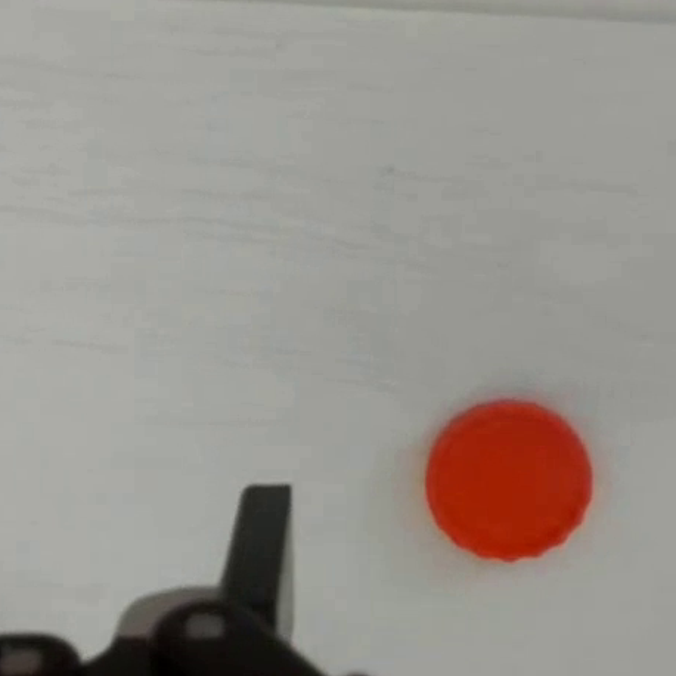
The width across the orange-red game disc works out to 33 mm.
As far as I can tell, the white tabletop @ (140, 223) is 205 mm from the camera.
